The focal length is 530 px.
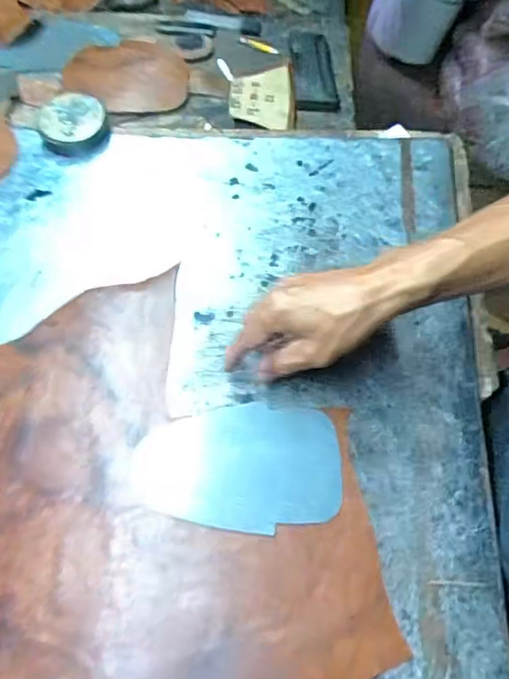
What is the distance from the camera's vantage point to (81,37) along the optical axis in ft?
2.476

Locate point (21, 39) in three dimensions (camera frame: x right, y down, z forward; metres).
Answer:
(-0.324, -0.417, 0.744)

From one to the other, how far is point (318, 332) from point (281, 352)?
39 mm

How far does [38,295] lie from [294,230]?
0.857ft

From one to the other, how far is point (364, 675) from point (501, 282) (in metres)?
0.289

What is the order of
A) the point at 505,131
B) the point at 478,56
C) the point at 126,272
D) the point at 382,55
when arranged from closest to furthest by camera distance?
the point at 126,272 → the point at 505,131 → the point at 478,56 → the point at 382,55

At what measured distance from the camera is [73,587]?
38.9cm

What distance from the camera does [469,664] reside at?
369mm

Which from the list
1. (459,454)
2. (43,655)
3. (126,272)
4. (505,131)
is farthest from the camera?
(505,131)

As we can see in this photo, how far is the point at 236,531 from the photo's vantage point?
409 mm

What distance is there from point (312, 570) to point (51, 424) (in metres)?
0.242

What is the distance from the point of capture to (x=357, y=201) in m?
0.563

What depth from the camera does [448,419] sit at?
0.451 meters

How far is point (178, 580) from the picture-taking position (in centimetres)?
39.4

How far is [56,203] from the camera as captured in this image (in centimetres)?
57.0

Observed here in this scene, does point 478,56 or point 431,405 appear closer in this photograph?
point 431,405

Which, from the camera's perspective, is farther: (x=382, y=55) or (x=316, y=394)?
(x=382, y=55)

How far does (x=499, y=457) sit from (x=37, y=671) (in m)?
0.376

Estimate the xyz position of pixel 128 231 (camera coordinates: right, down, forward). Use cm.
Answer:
(-13.0, -11.1, 54.9)

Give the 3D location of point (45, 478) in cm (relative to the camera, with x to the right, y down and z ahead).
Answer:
(-16.7, 11.1, 42.7)

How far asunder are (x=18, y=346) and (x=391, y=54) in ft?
7.230

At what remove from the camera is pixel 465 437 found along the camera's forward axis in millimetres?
443

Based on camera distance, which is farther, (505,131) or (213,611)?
(505,131)
